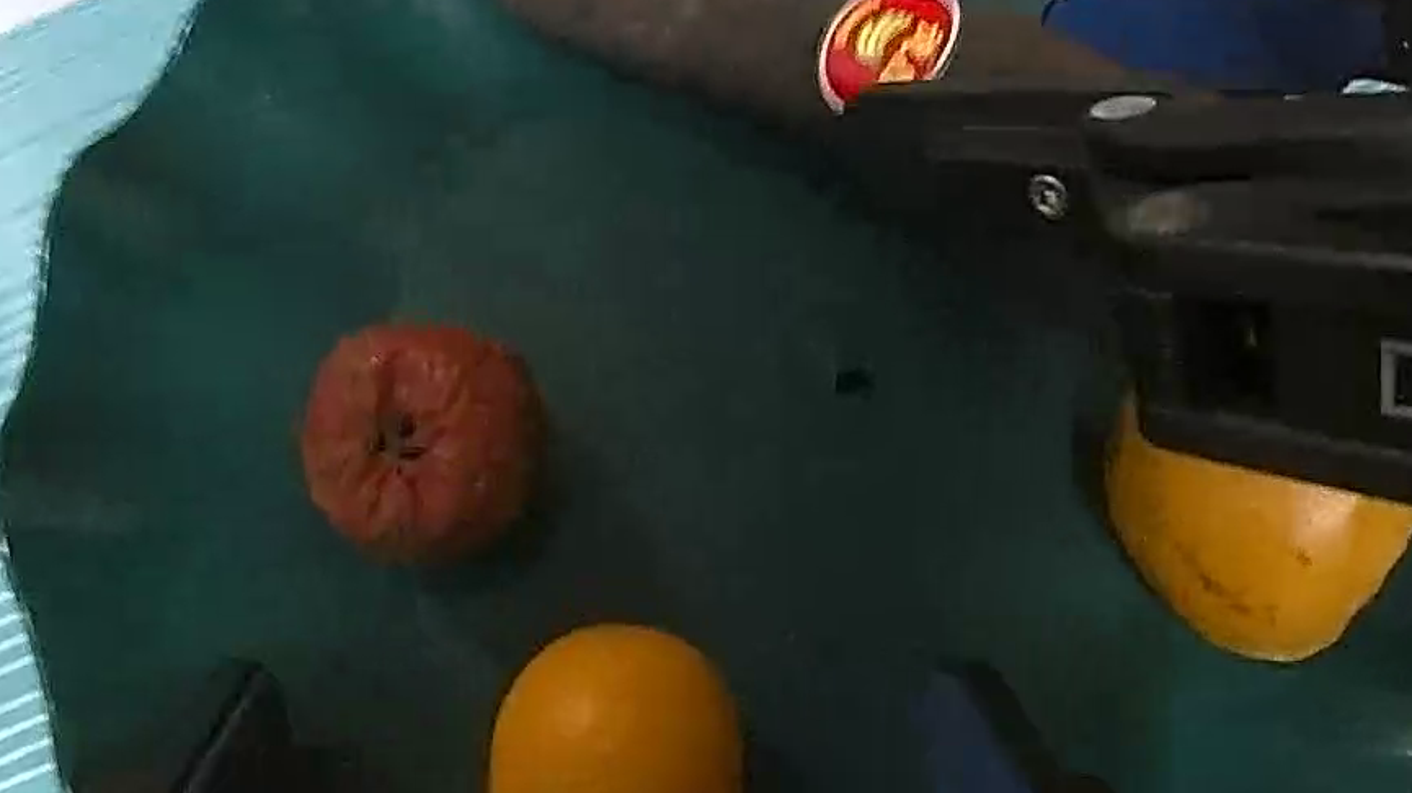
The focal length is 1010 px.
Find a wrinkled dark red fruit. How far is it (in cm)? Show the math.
Location: (420, 439)
Endpoints: (303, 427), (542, 459)
Size in pixels = sqrt((542 - 303)**2 + (459 - 427)**2) = 241 px
True size ~ 3.0 cm
Distance from the camera = focal length * true size / size in pixels = 1010 * 3.0 / 241 = 12.6 cm
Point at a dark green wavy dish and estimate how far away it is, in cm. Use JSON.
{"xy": [759, 225], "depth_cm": 16.4}
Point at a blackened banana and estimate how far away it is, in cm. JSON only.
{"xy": [727, 12], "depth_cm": 14.8}
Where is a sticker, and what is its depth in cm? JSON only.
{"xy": [890, 43], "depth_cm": 13.9}
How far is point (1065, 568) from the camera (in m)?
0.143
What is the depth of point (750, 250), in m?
0.162
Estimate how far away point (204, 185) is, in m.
0.145
